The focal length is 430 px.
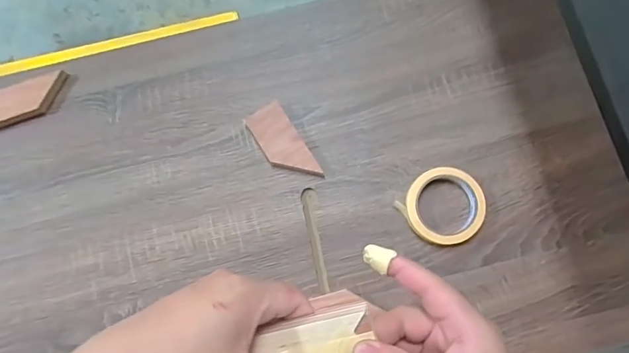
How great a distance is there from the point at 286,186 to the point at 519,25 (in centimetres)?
42.6

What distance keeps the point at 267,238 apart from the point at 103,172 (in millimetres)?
247

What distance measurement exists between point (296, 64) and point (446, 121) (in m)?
0.24

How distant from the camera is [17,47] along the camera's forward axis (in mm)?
1370

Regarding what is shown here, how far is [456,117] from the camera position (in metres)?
0.62

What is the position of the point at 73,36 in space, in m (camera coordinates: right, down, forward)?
(-0.781, -0.455, 1.402)

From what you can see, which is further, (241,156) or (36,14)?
(36,14)

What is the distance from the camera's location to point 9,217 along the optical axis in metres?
0.61

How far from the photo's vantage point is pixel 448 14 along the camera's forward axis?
2.163 feet

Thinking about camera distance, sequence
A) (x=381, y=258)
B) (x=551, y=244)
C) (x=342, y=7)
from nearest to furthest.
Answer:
(x=381, y=258), (x=551, y=244), (x=342, y=7)

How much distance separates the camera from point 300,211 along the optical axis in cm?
60.1

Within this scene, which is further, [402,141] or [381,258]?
[402,141]

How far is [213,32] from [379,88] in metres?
0.26

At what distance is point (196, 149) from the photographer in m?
0.62

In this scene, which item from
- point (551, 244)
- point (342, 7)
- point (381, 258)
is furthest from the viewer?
point (342, 7)

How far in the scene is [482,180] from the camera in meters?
0.59

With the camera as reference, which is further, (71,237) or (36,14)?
(36,14)

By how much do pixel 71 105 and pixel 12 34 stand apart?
3.298 feet

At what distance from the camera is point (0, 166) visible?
2.065ft

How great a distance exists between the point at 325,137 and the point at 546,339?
15.40 inches

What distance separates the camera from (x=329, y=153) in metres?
0.61

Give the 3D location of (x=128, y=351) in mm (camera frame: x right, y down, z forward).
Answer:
(-92, 86, 212)

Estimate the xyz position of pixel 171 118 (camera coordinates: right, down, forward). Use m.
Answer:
(-0.208, -0.084, 0.625)
